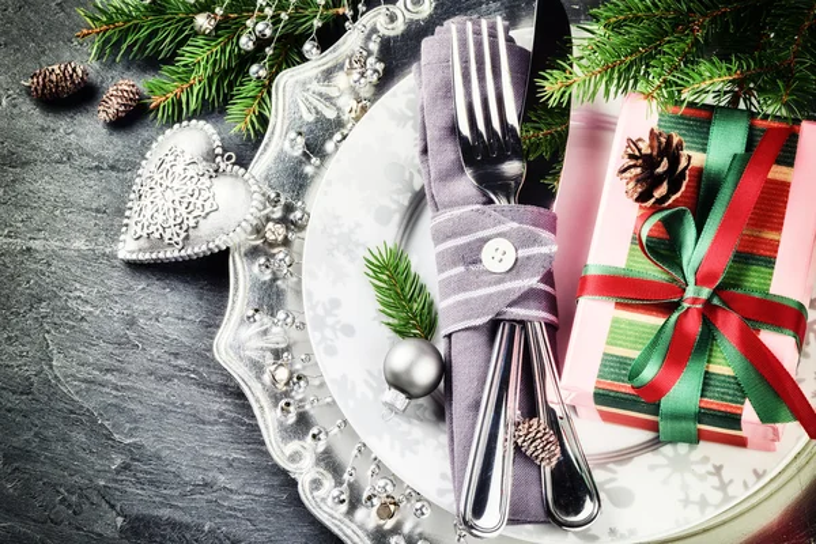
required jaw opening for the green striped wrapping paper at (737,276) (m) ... 0.054
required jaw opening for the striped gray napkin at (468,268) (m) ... 0.046
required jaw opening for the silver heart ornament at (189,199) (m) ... 0.054
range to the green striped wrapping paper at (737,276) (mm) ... 475
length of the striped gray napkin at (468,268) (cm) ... 19.7
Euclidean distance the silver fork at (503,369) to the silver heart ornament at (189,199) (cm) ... 15.4
